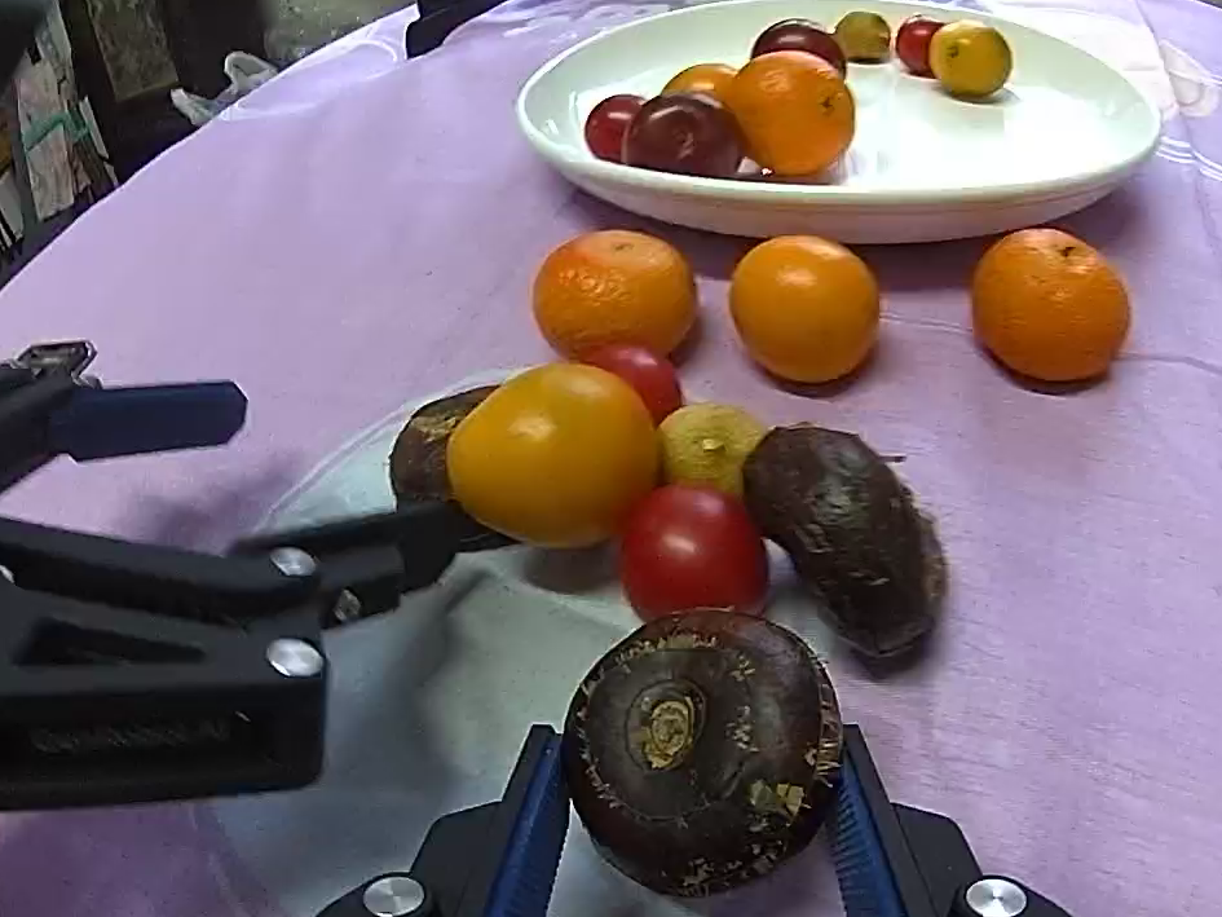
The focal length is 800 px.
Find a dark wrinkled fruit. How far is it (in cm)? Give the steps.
Location: (704, 736)
Edges: (573, 802), (834, 697)
Apparent span = sqrt((834 - 573)**2 + (802 - 697)**2) = 281 px
Real span ~ 4.0 cm
Depth = focal length * real span / apparent span = 800 * 4.0 / 281 = 11.4 cm
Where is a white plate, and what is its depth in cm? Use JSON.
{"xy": [934, 163], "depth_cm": 26.3}
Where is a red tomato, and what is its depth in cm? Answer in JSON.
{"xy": [689, 543], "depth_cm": 14.3}
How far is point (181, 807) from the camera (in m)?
0.145
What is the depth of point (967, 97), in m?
0.306
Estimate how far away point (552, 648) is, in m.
0.163
